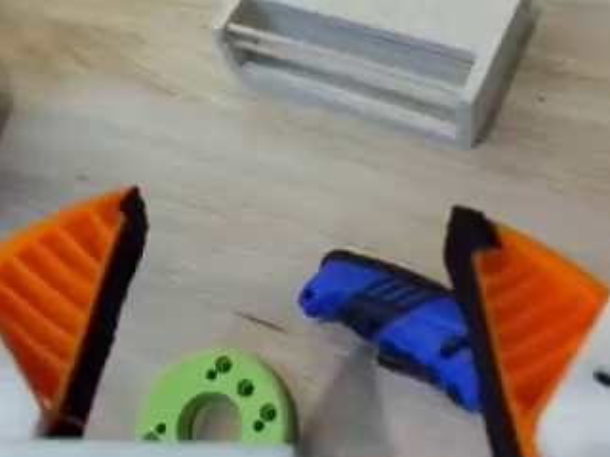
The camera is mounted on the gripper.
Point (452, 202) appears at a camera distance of 43.3 cm.
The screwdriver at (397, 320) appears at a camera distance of 37.4 cm.
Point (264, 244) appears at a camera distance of 44.8 cm.
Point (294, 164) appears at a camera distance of 46.6 cm.
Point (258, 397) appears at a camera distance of 39.1 cm.
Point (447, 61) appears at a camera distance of 42.7 cm.
